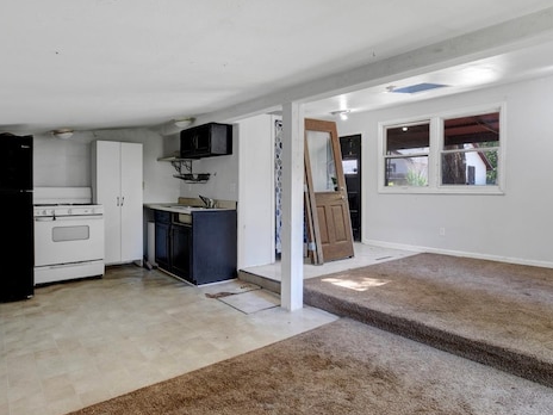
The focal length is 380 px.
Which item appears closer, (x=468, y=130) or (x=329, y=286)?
(x=329, y=286)

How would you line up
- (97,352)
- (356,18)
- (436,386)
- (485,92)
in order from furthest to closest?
(485,92)
(97,352)
(436,386)
(356,18)

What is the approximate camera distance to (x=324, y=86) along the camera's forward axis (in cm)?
316

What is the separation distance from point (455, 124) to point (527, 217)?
1.63m

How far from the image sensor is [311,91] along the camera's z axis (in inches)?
129

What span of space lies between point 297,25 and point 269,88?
1.55 m

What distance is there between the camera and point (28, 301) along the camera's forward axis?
162 inches

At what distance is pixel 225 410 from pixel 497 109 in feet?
16.5

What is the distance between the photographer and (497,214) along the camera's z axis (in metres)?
5.11

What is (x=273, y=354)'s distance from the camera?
9.27ft

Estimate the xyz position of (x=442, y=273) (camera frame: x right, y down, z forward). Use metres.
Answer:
(1.97, 0.78, 4.51)

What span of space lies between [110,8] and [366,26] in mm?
1275

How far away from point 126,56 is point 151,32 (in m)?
0.41

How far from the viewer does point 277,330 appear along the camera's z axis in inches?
129

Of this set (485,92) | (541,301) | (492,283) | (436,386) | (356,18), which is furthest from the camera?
(485,92)

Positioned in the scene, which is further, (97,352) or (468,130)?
(468,130)

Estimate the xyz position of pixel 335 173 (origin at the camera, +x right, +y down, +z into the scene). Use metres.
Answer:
(0.87, -0.51, 5.56)

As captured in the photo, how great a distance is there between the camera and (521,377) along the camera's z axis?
8.05ft

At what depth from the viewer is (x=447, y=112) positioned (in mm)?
5529

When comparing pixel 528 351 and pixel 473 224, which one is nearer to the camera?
pixel 528 351

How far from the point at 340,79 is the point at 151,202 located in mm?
4229

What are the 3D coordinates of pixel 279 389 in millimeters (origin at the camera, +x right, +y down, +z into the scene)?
(17, 1119, 2360)

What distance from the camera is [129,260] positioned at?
18.9 ft
